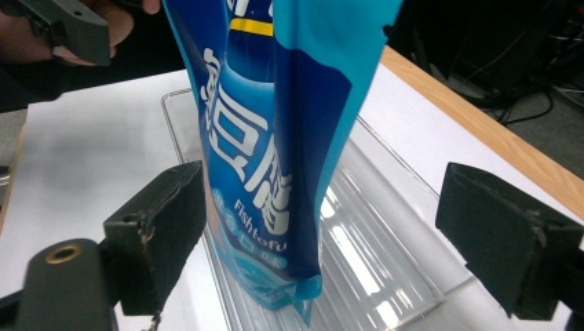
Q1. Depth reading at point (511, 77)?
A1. 133.9 centimeters.

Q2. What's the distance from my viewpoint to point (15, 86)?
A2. Looks like 22.2 centimeters.

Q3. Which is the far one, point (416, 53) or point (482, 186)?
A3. Point (416, 53) is farther.

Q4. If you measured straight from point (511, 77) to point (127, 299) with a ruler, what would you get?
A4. Looks like 169.2 centimeters.

